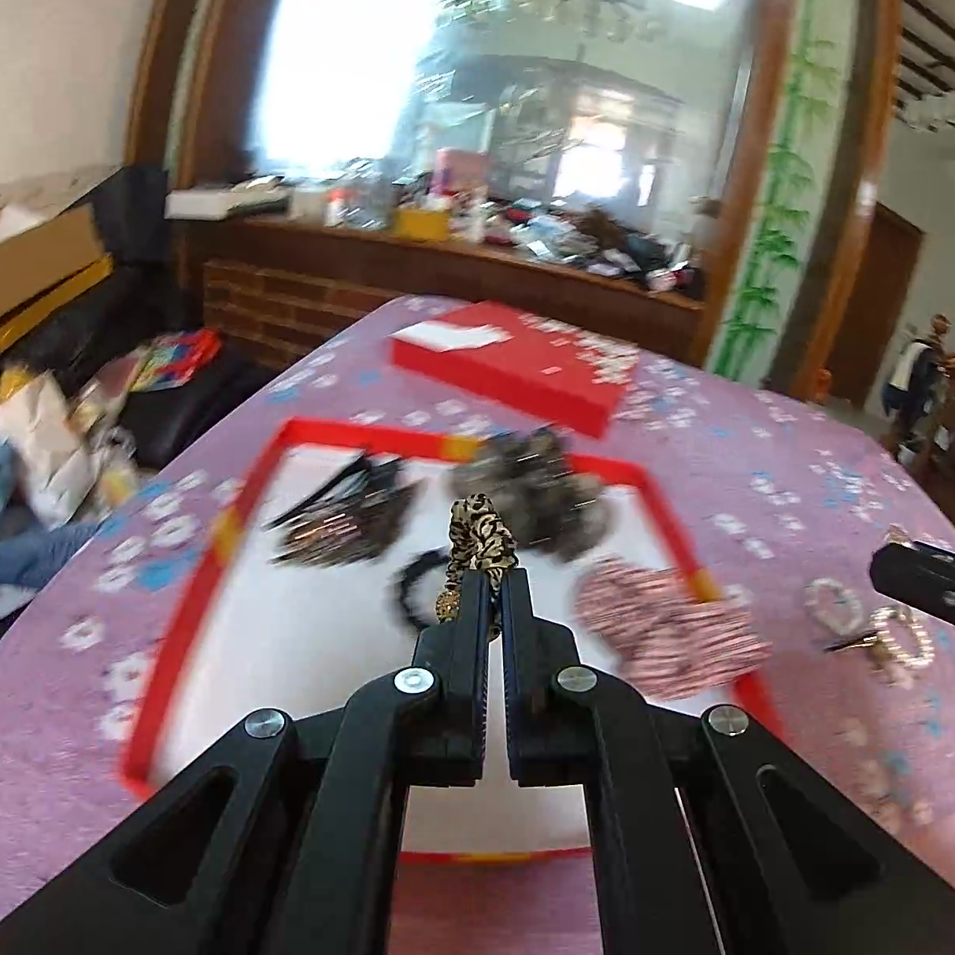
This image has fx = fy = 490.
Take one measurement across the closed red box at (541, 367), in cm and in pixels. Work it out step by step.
Physical size ~ 23.9 cm
Opposite edges: (411, 324), (626, 396)
Size in pixels = sqrt((626 - 411)**2 + (396 - 324)**2) = 227 px
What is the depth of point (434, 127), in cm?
88.1
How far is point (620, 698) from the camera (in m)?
0.073
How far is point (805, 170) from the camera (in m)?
0.739
